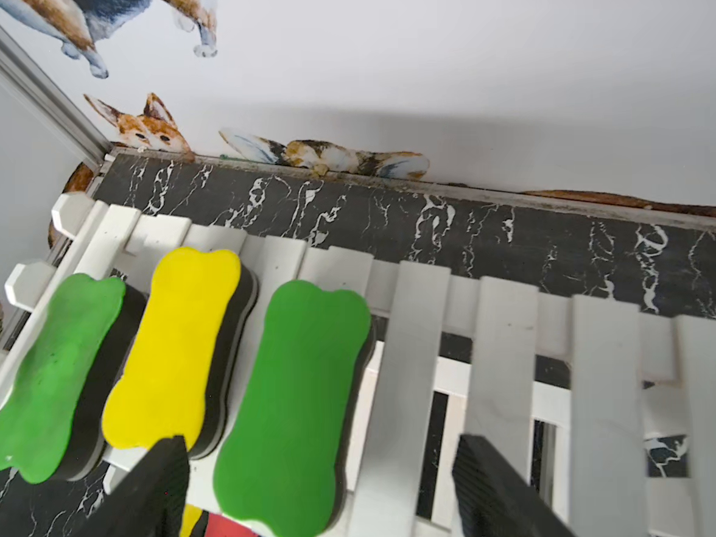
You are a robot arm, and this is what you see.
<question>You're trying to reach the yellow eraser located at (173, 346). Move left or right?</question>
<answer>Left</answer>
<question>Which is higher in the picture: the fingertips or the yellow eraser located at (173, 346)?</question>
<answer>The yellow eraser located at (173, 346)</answer>
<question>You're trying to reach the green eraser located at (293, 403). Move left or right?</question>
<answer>Left</answer>
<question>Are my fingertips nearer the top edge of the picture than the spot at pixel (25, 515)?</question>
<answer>Yes</answer>
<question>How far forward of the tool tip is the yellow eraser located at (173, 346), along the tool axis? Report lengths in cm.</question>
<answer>5.4 centimetres</answer>
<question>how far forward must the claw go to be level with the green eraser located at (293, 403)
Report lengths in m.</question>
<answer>0.031 metres</answer>
